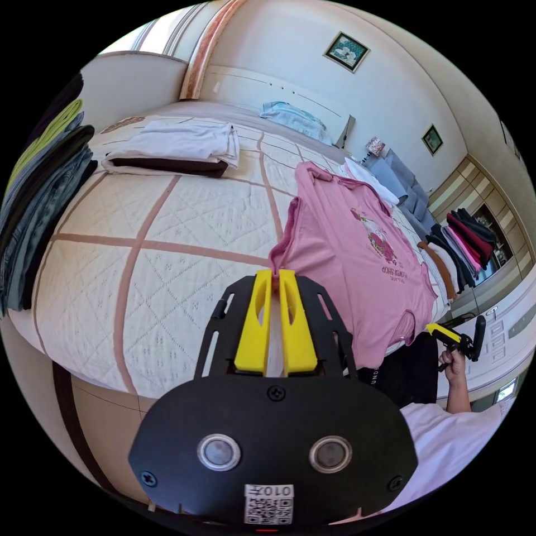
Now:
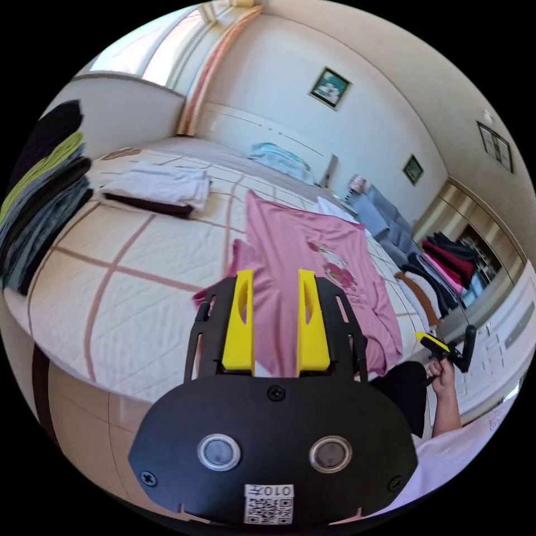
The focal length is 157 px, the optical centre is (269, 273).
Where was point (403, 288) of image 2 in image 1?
[425, 259]
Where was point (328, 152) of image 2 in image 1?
[346, 113]
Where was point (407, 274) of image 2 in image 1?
[430, 245]
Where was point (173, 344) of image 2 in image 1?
hidden
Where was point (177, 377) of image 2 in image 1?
hidden
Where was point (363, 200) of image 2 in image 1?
[381, 164]
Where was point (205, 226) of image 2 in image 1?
[243, 185]
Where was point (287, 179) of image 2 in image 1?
[306, 138]
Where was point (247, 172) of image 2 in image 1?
[265, 130]
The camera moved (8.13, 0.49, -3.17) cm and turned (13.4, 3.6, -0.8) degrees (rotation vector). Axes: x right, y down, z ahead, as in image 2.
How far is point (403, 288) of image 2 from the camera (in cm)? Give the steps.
In image 1: (425, 259)
Lens distortion: too large to triangulate
Depth by eye ≈ 67.5 cm
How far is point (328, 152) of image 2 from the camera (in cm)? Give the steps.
In image 1: (346, 113)
Lens distortion: too large to triangulate
Depth by eye ≈ 178.1 cm
